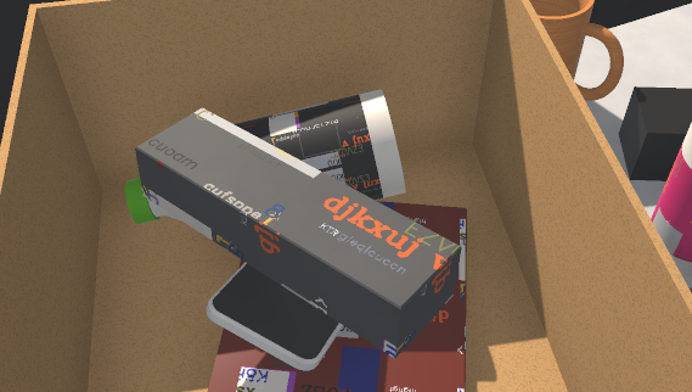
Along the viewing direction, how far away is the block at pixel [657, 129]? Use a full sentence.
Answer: The distance from the camera to the block at pixel [657, 129] comes out to 56.3 centimeters.
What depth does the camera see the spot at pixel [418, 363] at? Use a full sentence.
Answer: Seen from the camera, the spot at pixel [418, 363] lies at a depth of 48.1 centimeters.
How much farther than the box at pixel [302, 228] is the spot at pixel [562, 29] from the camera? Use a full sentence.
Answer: The additional distance from the camera to the spot at pixel [562, 29], beyond the box at pixel [302, 228], is 18.9 centimeters.
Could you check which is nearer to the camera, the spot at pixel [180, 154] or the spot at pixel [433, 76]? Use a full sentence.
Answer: Of the spot at pixel [180, 154] and the spot at pixel [433, 76], the shallower in depth is the spot at pixel [180, 154].
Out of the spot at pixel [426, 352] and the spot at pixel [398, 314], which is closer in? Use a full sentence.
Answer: In the comparison between the spot at pixel [426, 352] and the spot at pixel [398, 314], the closer to the camera is the spot at pixel [398, 314].
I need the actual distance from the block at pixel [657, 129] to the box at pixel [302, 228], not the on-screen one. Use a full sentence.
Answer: The block at pixel [657, 129] and the box at pixel [302, 228] are 30.9 centimeters apart.
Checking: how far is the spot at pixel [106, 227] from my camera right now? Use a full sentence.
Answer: Along the camera's viewing axis, the spot at pixel [106, 227] is 57.2 centimeters out.
